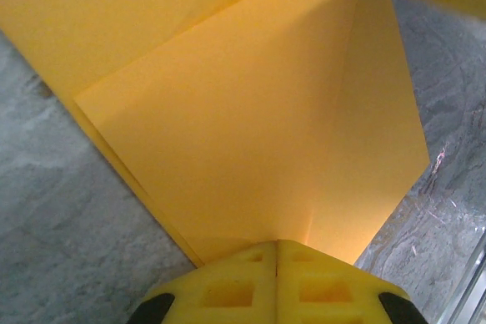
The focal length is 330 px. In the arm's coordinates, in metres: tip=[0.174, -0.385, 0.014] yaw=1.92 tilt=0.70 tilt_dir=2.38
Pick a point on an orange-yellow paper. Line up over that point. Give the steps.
Orange-yellow paper: pixel (232, 68)
Going straight down, the gripper lands at: (271, 258)
Offset right in the image ≈ -0.013 m
Offset up in the image ≈ 0.053 m
Image right, in the arm's axes = (cos(yaw), sin(yaw)) = (cos(1.92), sin(1.92)) = (-0.342, 0.940)
Image up, in the arm's axes = (-sin(yaw), cos(yaw)) = (-0.940, -0.342)
Move = offset right · image right + offset up · image up = -0.013 · (-0.342, 0.940) + 0.053 · (-0.940, -0.342) = (-0.045, -0.030) m
Target = tip + move = (0.174, -0.385) + (-0.045, -0.030) = (0.129, -0.415) m
Length of the move = √((-0.045)² + (-0.030)²) = 0.054 m
Already lined up (within 0.02 m)? 0.054 ≥ 0.02, so no
